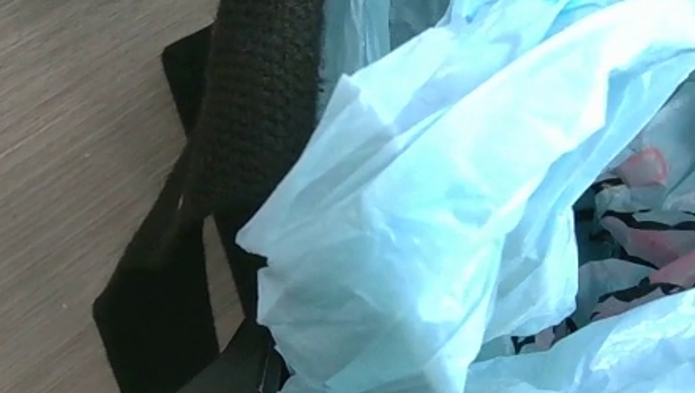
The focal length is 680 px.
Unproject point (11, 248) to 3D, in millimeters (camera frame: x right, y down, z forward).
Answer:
(-164, 25, 321)

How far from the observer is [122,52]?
1.194 feet

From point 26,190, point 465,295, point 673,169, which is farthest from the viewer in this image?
point 26,190

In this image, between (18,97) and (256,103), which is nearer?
(256,103)

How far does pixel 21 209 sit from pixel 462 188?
296 millimetres

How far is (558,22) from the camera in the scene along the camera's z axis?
0.339 ft

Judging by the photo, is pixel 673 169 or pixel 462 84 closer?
pixel 462 84

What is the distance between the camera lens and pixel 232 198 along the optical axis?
10.0 cm

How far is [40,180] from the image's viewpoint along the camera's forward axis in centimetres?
33.4

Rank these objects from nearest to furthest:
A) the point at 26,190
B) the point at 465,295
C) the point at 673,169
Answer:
1. the point at 465,295
2. the point at 673,169
3. the point at 26,190

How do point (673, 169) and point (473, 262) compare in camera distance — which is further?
point (673, 169)

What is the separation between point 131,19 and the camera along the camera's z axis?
14.58 inches

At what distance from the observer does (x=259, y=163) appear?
101 millimetres

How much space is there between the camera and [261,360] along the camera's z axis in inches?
4.04

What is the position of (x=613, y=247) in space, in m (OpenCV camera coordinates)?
(0.098, 0.019, 0.259)

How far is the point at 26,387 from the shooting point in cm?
30.7

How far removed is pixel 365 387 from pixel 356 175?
28 millimetres

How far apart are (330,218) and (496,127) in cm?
2.5

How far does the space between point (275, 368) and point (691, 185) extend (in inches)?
8.80

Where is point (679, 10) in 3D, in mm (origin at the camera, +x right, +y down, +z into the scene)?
(48, -27, 104)

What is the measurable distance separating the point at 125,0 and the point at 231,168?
0.308 meters

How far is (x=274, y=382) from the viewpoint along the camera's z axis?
9.6 centimetres
